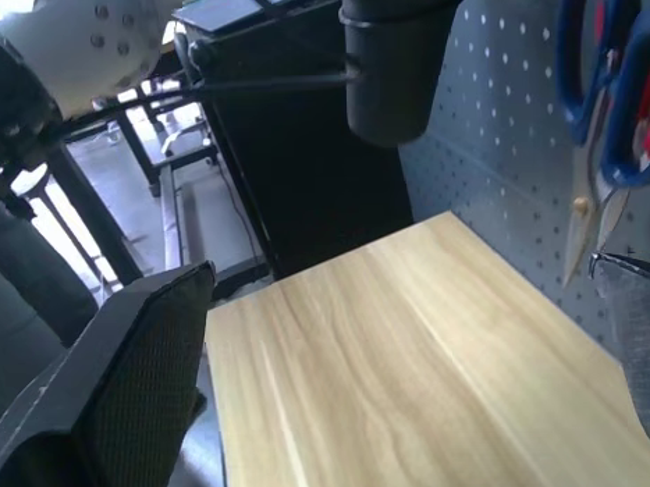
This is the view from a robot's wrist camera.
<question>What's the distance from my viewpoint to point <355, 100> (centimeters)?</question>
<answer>35.5 centimeters</answer>
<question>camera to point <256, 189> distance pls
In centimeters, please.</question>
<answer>84.2 centimeters</answer>
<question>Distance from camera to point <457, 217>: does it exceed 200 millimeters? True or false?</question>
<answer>true</answer>
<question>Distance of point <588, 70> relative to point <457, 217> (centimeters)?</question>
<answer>31.5 centimeters</answer>
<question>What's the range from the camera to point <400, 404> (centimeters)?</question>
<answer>40.1 centimeters</answer>
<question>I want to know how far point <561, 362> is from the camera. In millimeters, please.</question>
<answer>382 millimeters</answer>
